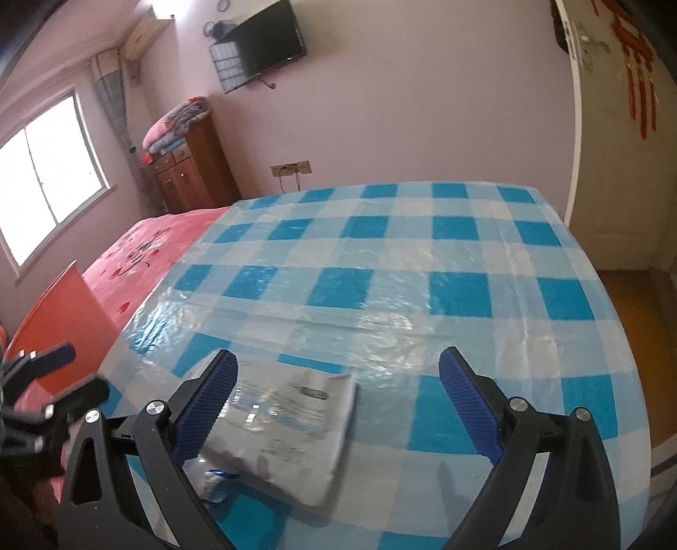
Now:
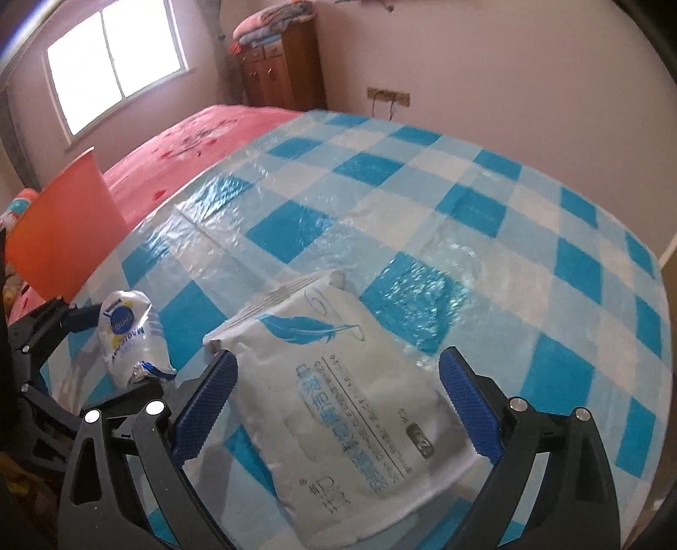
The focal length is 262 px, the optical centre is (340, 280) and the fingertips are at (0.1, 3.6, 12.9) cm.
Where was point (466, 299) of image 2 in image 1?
[373, 275]
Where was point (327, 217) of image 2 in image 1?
[273, 267]
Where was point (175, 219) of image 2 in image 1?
[163, 304]
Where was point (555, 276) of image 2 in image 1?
[434, 239]
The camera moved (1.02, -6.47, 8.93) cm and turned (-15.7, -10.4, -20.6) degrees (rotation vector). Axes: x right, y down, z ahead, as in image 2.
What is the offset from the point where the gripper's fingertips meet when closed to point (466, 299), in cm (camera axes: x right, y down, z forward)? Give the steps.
Match in image 1: (373, 275)
Lens distortion: small
With the camera's turn undone = (373, 275) rotated by (15.7, 10.4, 20.6) degrees = (438, 223)
Shift in y = 223 - 299 = -76 px
Pixels from centre = 223 - 280 = -57 px
Depth = (focal length × move down - pixels from centre × move ahead) / shift = (262 × (-6.47) - (-57) × 8.93) / (-76) = (-1695.14 - (-509.01)) / (-76) = -1186.13 / (-76) = 15.6 cm
Right of the camera ≈ 8.1 cm
Down from the camera ≈ 1.3 cm
Offset = (right, down, depth) - fingertips = (8.1, 1.3, 15.6) - (0.1, 3.6, 12.9) = (8.0, -2.3, 2.7) cm
Is that point where the fingertips would close? no
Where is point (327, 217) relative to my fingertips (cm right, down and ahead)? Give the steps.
Match in image 1: (273, 267)
Lens distortion: small
With the camera's turn undone = (273, 267) rotated by (15.7, 10.4, 20.6) degrees = (341, 179)
Shift in y = 179 - 217 = -38 px
Pixels from centre = 179 - 280 = -101 px
Depth = (focal length × move down - pixels from centre × move ahead) / shift = (262 × (-6.47) - (-101) × 8.93) / (-38) = (-1695.14 - (-901.93)) / (-38) = -793.21 / (-38) = 20.9 cm
Right of the camera ≈ -1.1 cm
Down from the camera ≈ -5.2 cm
Offset = (right, down, depth) - fingertips = (-1.1, -5.2, 20.9) - (0.1, 3.6, 12.9) = (-1.2, -8.8, 8.0) cm
Is that point where the fingertips would close? no
